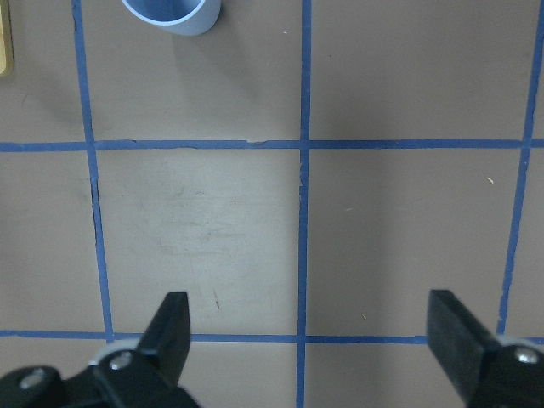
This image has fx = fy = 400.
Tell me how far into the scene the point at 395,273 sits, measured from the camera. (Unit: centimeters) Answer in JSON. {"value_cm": 46.3}
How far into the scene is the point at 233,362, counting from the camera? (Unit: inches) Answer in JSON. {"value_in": 19.6}
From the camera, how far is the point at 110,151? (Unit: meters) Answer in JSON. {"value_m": 0.441}
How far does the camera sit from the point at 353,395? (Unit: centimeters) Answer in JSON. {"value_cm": 50.3}
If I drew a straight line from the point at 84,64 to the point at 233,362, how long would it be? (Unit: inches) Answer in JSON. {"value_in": 15.2}
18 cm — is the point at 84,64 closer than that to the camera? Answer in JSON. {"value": false}
